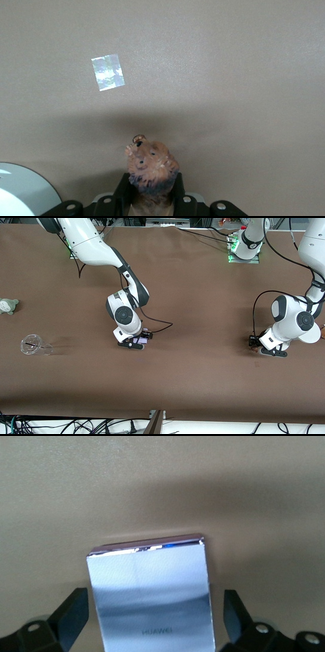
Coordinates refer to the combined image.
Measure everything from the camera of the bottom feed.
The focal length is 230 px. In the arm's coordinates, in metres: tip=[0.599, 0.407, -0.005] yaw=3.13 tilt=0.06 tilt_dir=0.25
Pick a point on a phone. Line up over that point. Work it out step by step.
Phone: pixel (151, 597)
Where the gripper would land: (158, 595)
Error right in the picture ≈ -0.002 m
Error up in the picture ≈ 0.009 m
Picture right, in the arm's axes = (cos(yaw), sin(yaw)) = (cos(3.13), sin(3.13)) = (-1.000, 0.012)
Picture up, in the arm's axes = (-sin(yaw), cos(yaw)) = (-0.012, -1.000)
Move = error right * picture right + error up * picture up = -0.002 * (-1.000, 0.012) + 0.009 * (-0.012, -1.000) = (0.002, -0.009) m
New position = tip + move = (0.599, 0.407) + (0.002, -0.009) = (0.601, 0.398) m
Distance to move = sqrt(0.002^2 + (-0.009)^2) = 0.009 m
Lined up before moving (within 0.02 m)? 0.009 < 0.02, so yes
